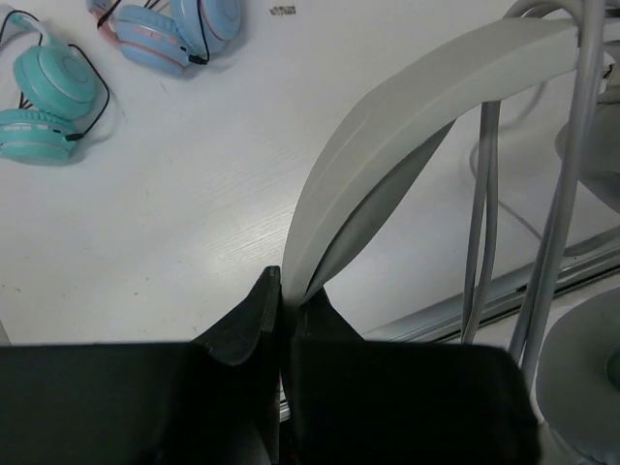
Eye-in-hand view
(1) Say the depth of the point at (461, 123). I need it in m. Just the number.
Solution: 0.417
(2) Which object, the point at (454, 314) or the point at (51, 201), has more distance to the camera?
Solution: point at (51, 201)
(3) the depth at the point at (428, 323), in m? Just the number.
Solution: 0.433
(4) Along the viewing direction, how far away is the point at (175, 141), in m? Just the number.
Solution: 0.477
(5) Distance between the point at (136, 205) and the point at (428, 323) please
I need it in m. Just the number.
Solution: 0.390
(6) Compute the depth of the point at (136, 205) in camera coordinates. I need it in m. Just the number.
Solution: 0.490
